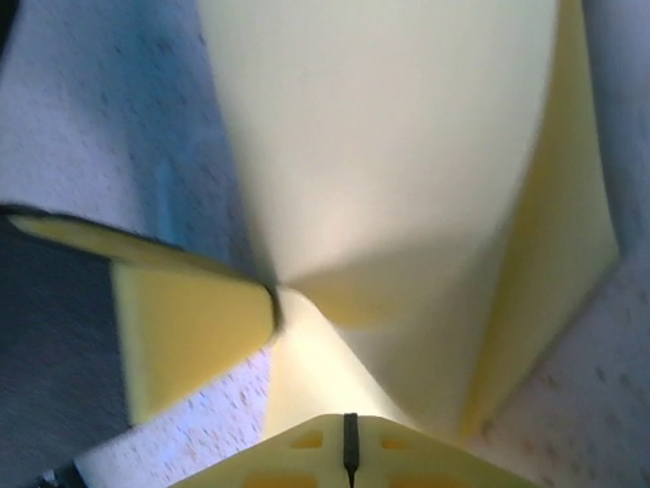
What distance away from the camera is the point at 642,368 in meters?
0.07

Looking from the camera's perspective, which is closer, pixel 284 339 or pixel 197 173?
pixel 284 339

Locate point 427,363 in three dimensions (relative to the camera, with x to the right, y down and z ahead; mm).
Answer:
(19, 22, 93)

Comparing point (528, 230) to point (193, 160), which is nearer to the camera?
point (528, 230)

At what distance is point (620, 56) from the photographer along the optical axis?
61mm

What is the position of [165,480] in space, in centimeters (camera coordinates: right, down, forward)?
(-7.5, 11.1, 24.2)

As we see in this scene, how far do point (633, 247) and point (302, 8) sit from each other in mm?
77

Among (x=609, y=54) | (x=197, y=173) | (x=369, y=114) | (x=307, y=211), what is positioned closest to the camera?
(x=609, y=54)

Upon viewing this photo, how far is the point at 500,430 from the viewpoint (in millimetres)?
86

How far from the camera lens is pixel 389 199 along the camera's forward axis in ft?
0.32

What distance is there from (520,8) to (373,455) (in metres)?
0.07

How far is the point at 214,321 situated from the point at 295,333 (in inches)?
0.86

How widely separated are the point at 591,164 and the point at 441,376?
4.4 centimetres

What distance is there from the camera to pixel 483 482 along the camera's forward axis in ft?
0.21

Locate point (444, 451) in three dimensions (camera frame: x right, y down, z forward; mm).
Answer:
(17, 30, 74)

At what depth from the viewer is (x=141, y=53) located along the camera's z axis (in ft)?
0.56

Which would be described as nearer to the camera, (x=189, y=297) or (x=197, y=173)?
(x=189, y=297)

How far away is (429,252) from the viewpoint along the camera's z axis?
0.298 feet

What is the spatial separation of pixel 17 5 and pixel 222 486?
13.9cm

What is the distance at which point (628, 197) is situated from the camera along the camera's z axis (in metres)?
0.06

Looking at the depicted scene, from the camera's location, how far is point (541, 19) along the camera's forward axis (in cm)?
6.8

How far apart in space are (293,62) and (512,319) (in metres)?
0.07

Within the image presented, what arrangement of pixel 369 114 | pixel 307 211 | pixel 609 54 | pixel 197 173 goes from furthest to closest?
pixel 197 173, pixel 307 211, pixel 369 114, pixel 609 54
